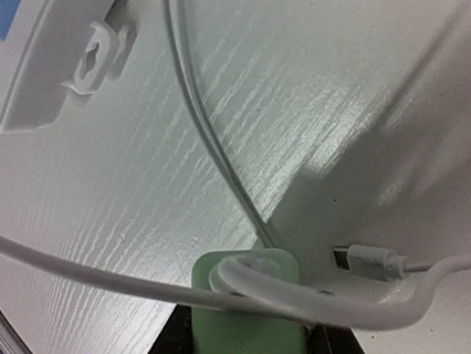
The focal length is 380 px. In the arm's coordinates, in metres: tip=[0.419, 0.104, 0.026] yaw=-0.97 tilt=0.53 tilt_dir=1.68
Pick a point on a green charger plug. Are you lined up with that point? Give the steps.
Green charger plug: pixel (242, 349)
Spot straight below the gripper: (252, 316)
Offset right in the picture ~ 0.006 m, ignoring height (the point only appears left of the landing spot because of the viewpoint)
Offset up in the picture ~ 0.005 m, ignoring height (the point only appears below the landing spot because of the viewpoint)
Picture right, in the arm's axes = (cos(yaw), sin(yaw)) = (cos(-0.97), sin(-0.97)) = (0.565, -0.825)
Picture up, in the arm's axes = (-sin(yaw), cos(yaw)) = (0.825, 0.565)
Move = offset right * picture right + offset up * picture up = 0.006 * (0.565, -0.825) + 0.005 * (0.825, 0.565) = (0.008, -0.002) m
Goal = tip + move = (0.419, 0.104) + (0.008, -0.002) = (0.427, 0.102) m
Distance to move = sqrt(0.008**2 + (-0.002)**2) = 0.008 m
Lined up (within 0.02 m)? 0.008 < 0.02, so yes
